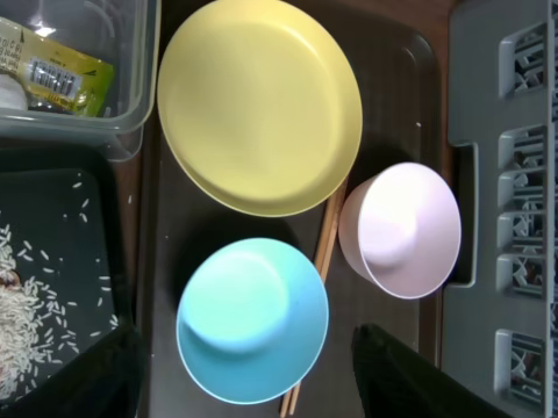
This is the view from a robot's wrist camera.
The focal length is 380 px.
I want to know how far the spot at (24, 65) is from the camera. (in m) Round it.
0.23
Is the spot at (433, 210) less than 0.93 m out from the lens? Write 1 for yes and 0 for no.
1
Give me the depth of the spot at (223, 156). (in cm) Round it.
31
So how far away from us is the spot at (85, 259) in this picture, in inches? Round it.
10
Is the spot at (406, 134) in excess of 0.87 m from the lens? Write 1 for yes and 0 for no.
0
